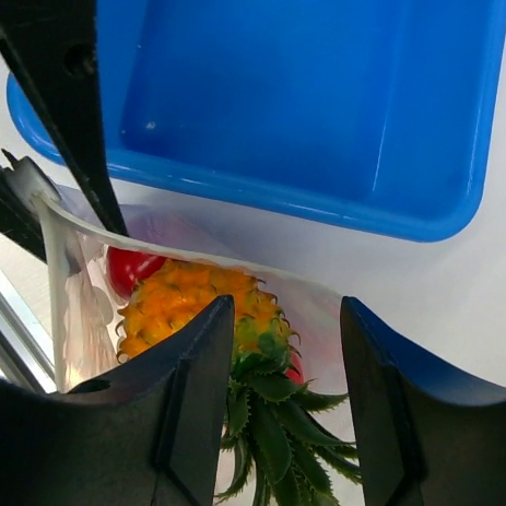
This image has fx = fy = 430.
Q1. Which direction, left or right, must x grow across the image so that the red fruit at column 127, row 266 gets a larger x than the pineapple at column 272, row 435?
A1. left

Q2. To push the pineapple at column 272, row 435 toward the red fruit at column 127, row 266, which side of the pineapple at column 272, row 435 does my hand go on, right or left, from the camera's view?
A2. right

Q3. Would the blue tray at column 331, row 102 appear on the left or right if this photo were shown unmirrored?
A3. right

